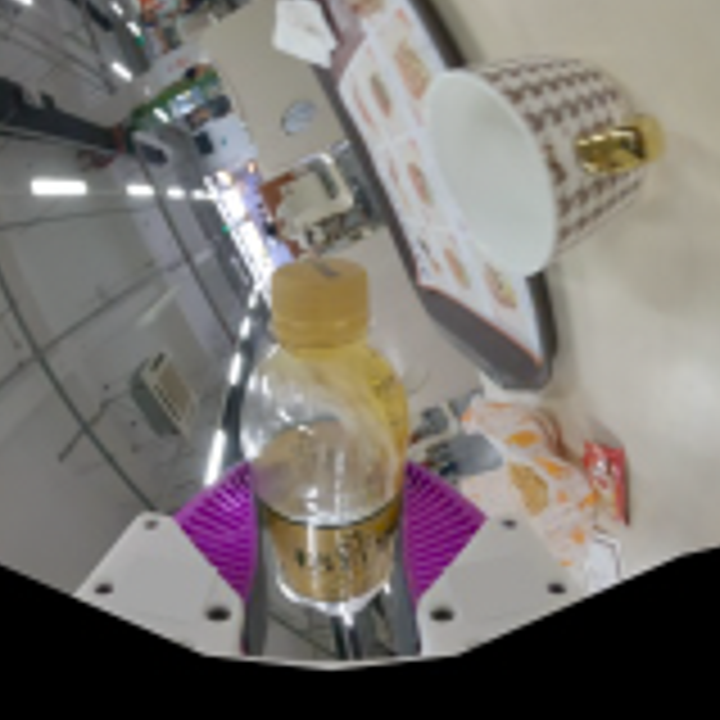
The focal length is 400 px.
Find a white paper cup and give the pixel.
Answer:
(536,151)

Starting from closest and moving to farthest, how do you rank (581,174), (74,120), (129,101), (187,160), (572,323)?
(581,174) → (572,323) → (74,120) → (129,101) → (187,160)

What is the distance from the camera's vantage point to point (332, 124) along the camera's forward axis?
535mm

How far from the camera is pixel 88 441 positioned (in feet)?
10.79

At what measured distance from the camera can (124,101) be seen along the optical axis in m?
4.67

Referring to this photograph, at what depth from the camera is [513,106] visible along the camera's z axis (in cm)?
8.7

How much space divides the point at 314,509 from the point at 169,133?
8.43 metres

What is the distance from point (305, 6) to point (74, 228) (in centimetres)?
533.9

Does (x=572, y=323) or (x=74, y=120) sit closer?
(x=572, y=323)

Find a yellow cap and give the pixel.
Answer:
(328, 278)

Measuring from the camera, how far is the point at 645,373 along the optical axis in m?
0.16

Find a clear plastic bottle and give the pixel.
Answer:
(328, 418)

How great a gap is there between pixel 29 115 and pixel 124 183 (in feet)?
10.14

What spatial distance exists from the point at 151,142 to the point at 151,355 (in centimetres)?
429.4

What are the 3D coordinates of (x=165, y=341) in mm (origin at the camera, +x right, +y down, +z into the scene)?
(-2959, -215, 5531)

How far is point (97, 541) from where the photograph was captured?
2836mm

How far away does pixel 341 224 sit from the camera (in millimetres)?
3272

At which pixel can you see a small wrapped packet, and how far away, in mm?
(550, 455), 284 mm

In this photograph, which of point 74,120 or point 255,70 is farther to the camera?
point 74,120

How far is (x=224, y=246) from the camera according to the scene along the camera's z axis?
7450mm

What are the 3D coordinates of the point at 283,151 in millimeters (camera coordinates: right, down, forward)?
(-121, -330, 560)
